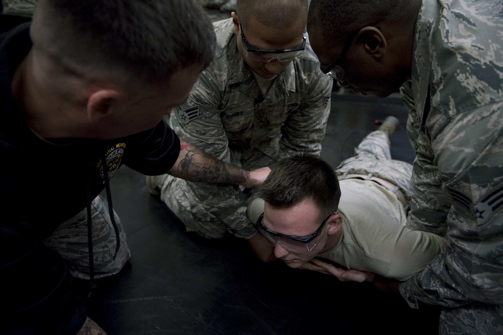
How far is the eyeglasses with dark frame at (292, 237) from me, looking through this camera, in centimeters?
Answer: Roughly 88.9 centimeters
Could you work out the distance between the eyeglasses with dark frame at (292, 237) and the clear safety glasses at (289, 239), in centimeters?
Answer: Roughly 2.2 centimeters
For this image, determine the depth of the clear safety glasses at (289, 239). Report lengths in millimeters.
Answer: Roughly 909 millimeters
